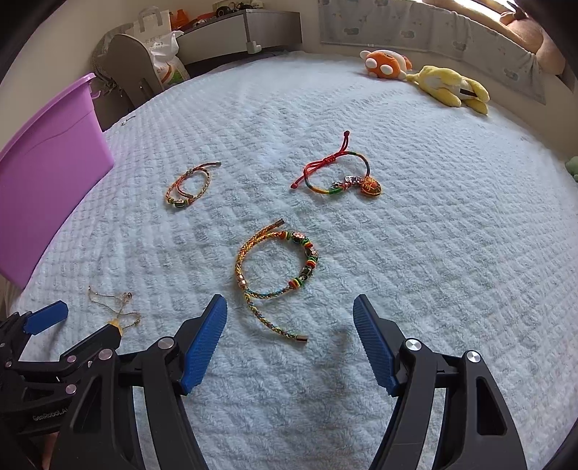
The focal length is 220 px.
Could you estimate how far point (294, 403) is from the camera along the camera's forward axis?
0.10m

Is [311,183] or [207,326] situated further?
[311,183]

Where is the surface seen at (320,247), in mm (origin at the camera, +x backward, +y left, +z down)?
(-156, -22, 9)

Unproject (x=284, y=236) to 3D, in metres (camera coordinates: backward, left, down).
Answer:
(-0.160, 0.003, 0.001)

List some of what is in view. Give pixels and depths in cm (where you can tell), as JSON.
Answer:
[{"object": "yellow plush toy", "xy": [448, 86], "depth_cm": 36.8}, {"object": "orange braided bracelet", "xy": [189, 186]}, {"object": "braided beaded bracelet", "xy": [278, 268]}, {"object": "bag", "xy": [158, 43]}, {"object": "orange plush toy", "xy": [386, 64]}, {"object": "purple bin", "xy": [45, 166]}]

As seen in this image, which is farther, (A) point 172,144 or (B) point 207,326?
(A) point 172,144

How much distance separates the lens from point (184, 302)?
0.14 metres

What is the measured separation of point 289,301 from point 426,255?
108 millimetres

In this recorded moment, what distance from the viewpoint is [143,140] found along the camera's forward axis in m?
0.33

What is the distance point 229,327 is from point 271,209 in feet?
0.31

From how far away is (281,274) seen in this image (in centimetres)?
14.5

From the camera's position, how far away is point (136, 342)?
0.12 m

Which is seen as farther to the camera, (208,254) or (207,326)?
(208,254)

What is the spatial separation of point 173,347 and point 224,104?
44.4 centimetres

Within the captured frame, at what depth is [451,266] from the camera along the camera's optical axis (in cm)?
13.8

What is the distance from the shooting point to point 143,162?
27.7 centimetres

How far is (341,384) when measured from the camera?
0.10 metres

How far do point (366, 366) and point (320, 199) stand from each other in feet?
0.43
